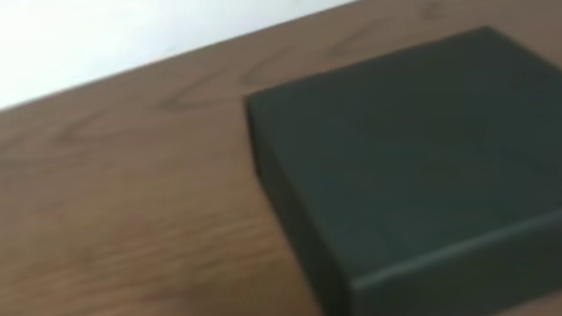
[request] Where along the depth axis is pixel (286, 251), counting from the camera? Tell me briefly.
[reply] The distance from the camera to pixel (286, 251) is 347 mm.
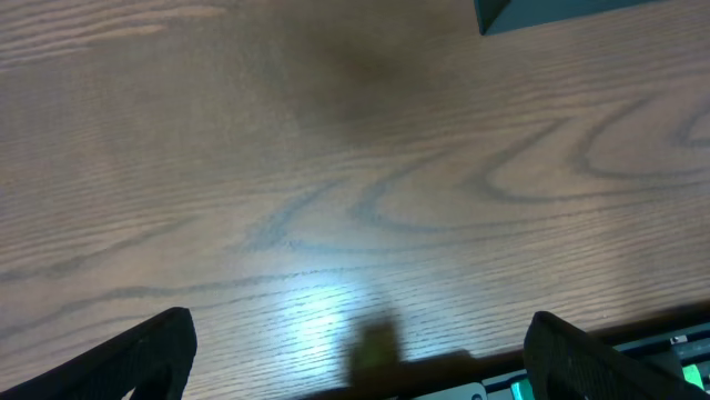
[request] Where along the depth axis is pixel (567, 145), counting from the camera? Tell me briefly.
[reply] The distance from the camera to pixel (567, 145) is 335 mm.
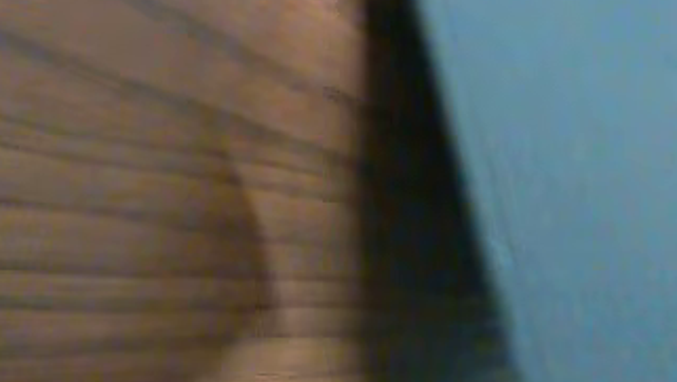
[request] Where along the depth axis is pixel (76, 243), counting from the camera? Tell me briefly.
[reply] The distance from the camera to pixel (76, 243) is 97 mm.
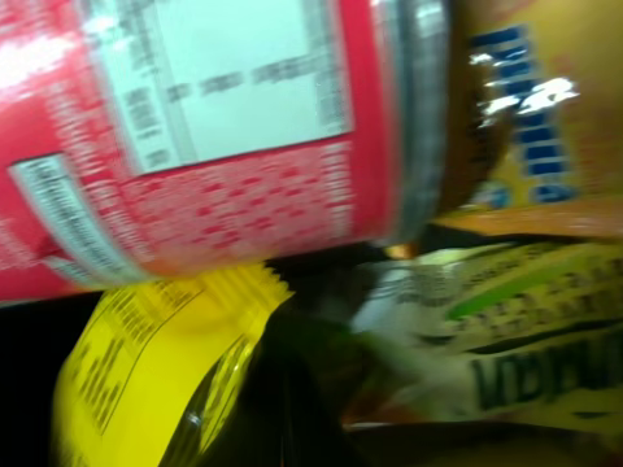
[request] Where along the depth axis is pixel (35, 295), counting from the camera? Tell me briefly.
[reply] The distance from the camera to pixel (35, 295) is 61 mm.
